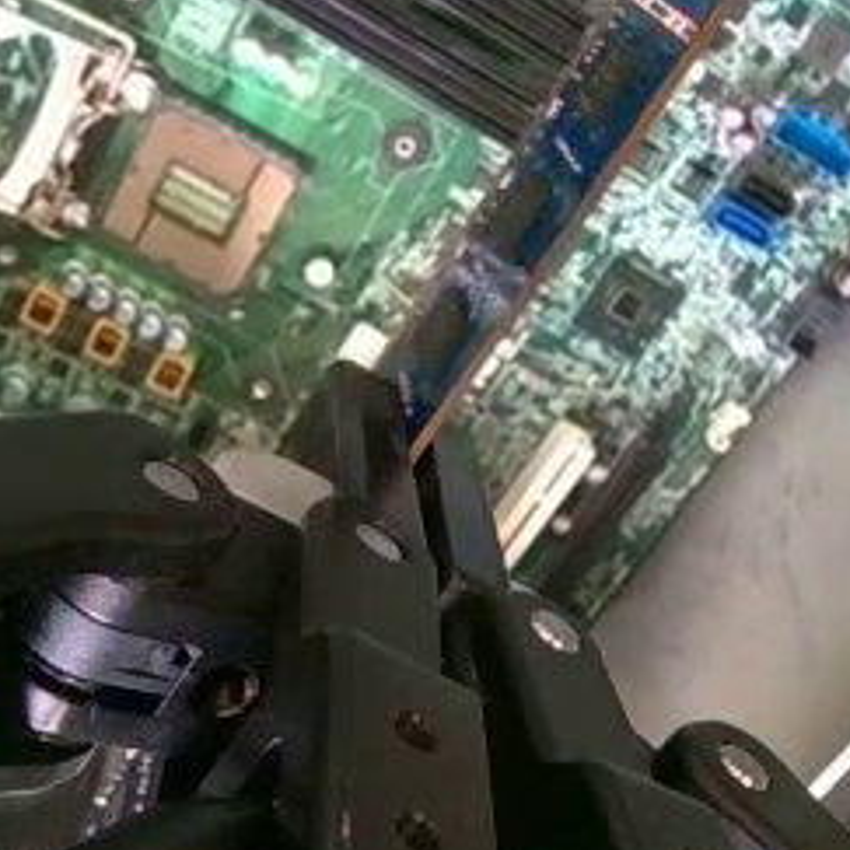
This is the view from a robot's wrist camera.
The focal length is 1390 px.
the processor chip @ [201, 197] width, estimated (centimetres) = 3.9
